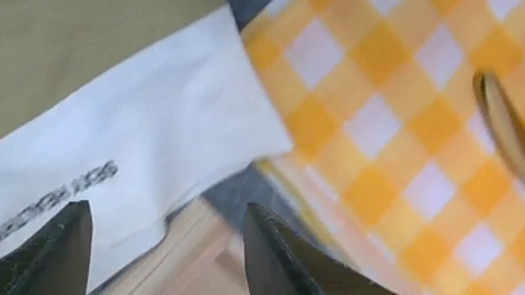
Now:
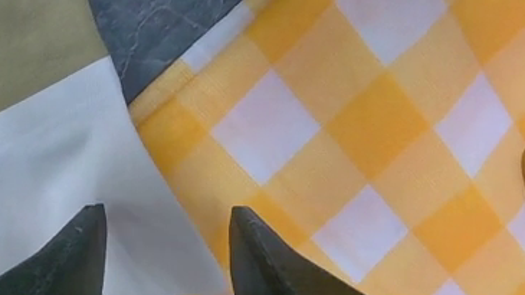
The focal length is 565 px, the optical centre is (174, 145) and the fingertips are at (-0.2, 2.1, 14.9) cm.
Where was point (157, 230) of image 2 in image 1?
[250, 113]
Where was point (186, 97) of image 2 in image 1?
[268, 31]
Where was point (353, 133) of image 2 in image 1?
[364, 57]
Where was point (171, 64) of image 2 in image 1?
[259, 12]
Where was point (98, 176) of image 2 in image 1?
[218, 79]
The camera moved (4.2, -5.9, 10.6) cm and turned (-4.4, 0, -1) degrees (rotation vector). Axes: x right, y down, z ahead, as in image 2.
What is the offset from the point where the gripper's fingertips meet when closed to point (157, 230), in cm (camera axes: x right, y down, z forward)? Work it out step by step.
Match in image 1: (250, 113)
Lens distortion: small
With the camera's turn undone = (250, 113) rotated by (4.4, 0, 1) degrees = (251, 71)
Parallax in y = 71 - 230 = -159 px
Pixels from centre = 71 - 145 = -74 px
Depth = (focal length * move down - pixels from centre * move ahead) / parallax = (565 * (-5.9) - (-74) * 10.6) / (-159) = (-3333.5 - (-784.4)) / (-159) = -2549.1 / (-159) = 16.0 cm
Right of the camera = (x - centre x) * depth / focal length = (157 - 174) * 16.0 / 565 = -0.5 cm
Down from the camera = (y - centre y) * depth / focal length = (230 - 145) * 16.0 / 565 = 2.4 cm
From the fingertips = (right, down, depth) - fingertips = (-0.5, 2.4, 16.0) - (-0.2, 2.1, 14.9) = (-0.3, 0.3, 1.1) cm
Would the fingertips close on that exact spot? maybe
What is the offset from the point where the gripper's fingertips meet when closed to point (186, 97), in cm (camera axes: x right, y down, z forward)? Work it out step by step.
Match in image 1: (268, 31)
Lens distortion: small
With the camera's turn undone = (268, 31) rotated by (4.4, 0, 1) degrees = (272, -13)
Parallax in y = -13 - 97 = -110 px
Pixels from centre = -13 - 145 = -158 px
Depth = (focal length * move down - pixels from centre * move ahead) / parallax = (565 * (-5.9) - (-158) * 10.6) / (-110) = (-3333.5 - (-1674.8)) / (-110) = -1658.7 / (-110) = 15.1 cm
Right of the camera = (x - centre x) * depth / focal length = (186 - 174) * 15.1 / 565 = 0.3 cm
Down from the camera = (y - centre y) * depth / focal length = (97 - 145) * 15.1 / 565 = -1.3 cm
From the fingertips = (right, down, depth) - fingertips = (0.3, -1.3, 15.1) - (-0.2, 2.1, 14.9) = (0.5, -3.4, 0.2) cm
Would the fingertips close on that exact spot? no
